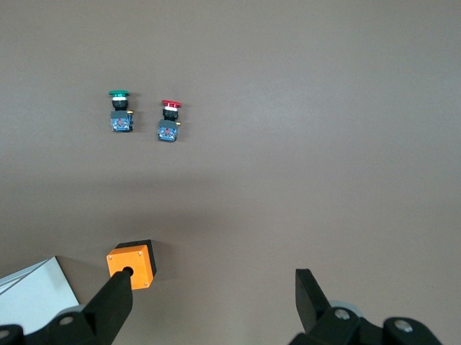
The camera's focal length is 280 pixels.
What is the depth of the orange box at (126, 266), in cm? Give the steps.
Real size ≈ 9.0 cm
Edge pixels: (109, 269), (154, 263)
Apparent size = √((154 - 109)² + (269 - 263)²) = 45 px
Distance from the camera = focal length · real size / apparent size = 280 · 9.0 / 45 = 56.0 cm
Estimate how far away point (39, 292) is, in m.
0.52
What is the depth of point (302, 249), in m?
0.61
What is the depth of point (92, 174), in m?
0.58
